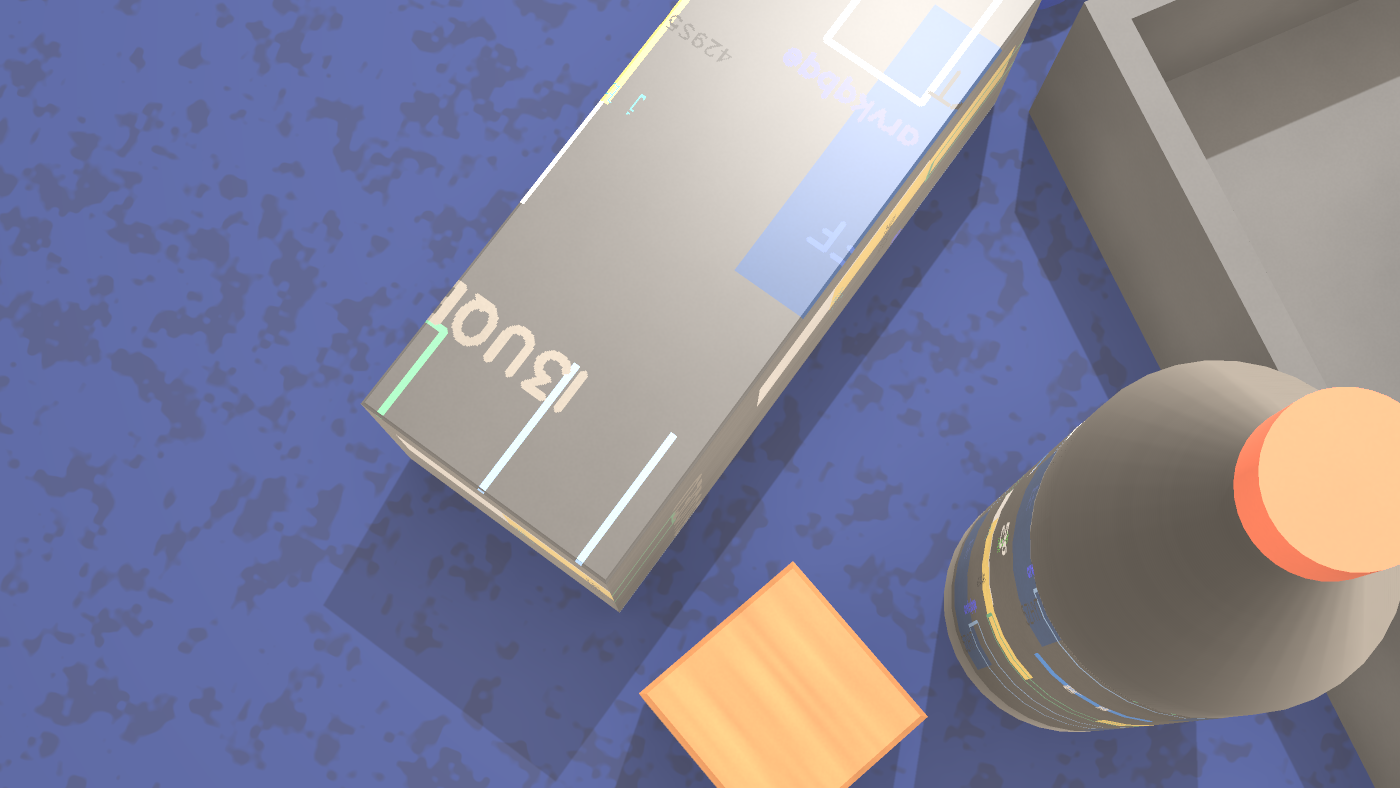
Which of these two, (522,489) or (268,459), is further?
(268,459)

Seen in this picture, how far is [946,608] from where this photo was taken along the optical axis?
1.568 feet

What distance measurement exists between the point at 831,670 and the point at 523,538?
96mm

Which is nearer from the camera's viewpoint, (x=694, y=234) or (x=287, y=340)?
(x=694, y=234)

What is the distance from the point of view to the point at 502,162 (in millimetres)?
510

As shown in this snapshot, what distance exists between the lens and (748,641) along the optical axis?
16.91 inches

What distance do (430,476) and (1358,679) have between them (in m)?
0.257

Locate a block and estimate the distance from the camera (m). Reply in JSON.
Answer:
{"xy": [783, 695], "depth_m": 0.427}

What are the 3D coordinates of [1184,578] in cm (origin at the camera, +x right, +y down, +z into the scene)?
(8.7, 3.3, 30.8)

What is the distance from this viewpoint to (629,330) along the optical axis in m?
0.421

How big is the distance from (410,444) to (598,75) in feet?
0.472

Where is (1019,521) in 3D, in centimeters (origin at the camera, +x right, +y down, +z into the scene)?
(6.9, 2.8, 37.4)

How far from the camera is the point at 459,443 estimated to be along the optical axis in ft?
1.361

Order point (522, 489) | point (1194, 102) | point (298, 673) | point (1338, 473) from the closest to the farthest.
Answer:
point (1338, 473), point (522, 489), point (298, 673), point (1194, 102)

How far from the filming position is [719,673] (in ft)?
1.404

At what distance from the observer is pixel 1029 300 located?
0.501m

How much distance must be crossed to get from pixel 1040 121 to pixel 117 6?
27.9 cm

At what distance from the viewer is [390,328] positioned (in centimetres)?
49.9
